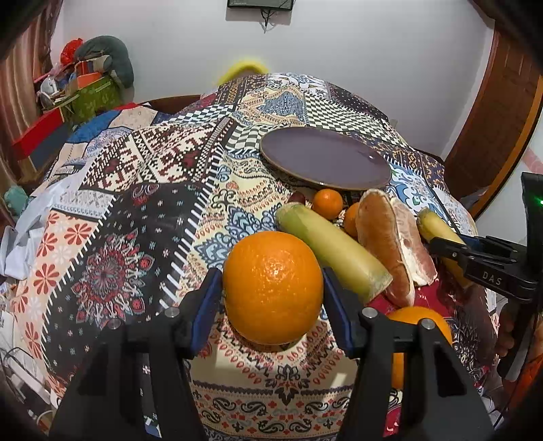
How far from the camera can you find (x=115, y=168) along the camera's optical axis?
0.246 m

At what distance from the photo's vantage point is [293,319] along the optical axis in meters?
0.089

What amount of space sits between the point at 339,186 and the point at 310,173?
0.050 meters

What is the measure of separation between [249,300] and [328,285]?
1.56 inches

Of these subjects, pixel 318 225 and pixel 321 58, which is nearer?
pixel 318 225

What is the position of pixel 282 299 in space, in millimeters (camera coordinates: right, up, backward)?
(5, -37, -90)

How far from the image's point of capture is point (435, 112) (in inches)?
52.25

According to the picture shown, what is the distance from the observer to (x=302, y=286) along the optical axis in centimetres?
9.5

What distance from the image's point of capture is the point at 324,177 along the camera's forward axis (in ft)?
0.822

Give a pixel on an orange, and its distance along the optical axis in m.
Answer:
(273, 287), 0.092 m

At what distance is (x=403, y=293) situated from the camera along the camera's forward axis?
136 millimetres

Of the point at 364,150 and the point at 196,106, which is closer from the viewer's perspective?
the point at 364,150

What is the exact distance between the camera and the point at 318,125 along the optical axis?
16.17 inches

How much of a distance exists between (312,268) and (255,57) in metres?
1.485

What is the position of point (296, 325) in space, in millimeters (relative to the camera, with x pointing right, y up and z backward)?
(11, -50, -89)

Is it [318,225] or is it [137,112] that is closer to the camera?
[318,225]

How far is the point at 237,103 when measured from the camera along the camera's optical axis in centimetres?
43.1

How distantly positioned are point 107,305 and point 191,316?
0.116 m
